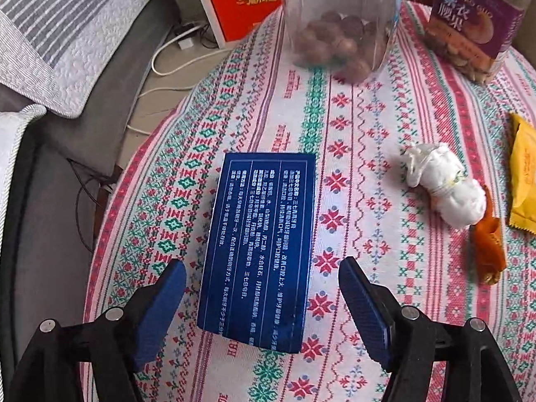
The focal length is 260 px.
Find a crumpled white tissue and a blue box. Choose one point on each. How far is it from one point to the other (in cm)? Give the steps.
Crumpled white tissue: pixel (445, 185), depth ≈ 13.2 cm
Blue box: pixel (259, 247), depth ≈ 12.7 cm
Gap across the image ≈ 12.3 cm
Depth gap = 13.2 − 12.7 = 0.5 cm
Distance = √(gap across the image² + depth gap²) = √(12.3² + 0.5²) = 12.3 cm
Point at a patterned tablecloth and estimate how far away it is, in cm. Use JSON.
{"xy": [350, 379], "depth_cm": 12.3}
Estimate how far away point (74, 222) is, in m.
0.406
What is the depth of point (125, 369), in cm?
4.8
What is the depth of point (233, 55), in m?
0.268
